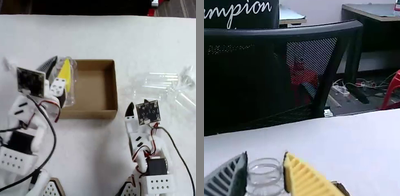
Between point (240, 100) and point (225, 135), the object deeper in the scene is point (240, 100).
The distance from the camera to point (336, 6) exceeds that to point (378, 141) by 191.0 cm.
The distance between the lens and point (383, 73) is 272.9 cm.
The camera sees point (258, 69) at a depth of 66.2 cm.
